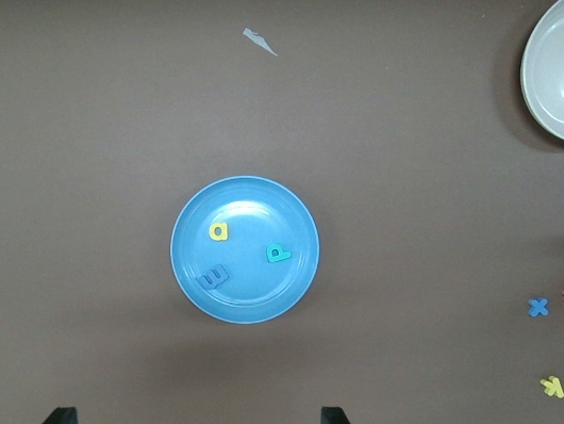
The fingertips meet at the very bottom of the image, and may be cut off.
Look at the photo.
Question: Left or right of the claw is the blue plate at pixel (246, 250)? Reply in plain English.
Answer: From the hand's current position, the blue plate is to the right.

Question: In the gripper's own frame, where vertically is the blue plate compared with the gripper's line of pointing? Reply in plain English.
Answer: The vertical component of the blue plate's offset from the gripper axis, in the wrist image, is 3.9 centimeters up.

Question: Give the along-axis distance from the fingertip plane to the blue plate. Reply in plain English.
Answer: The forward offset of the blue plate from the gripper's fingertips along the approach axis is 40.8 centimeters.

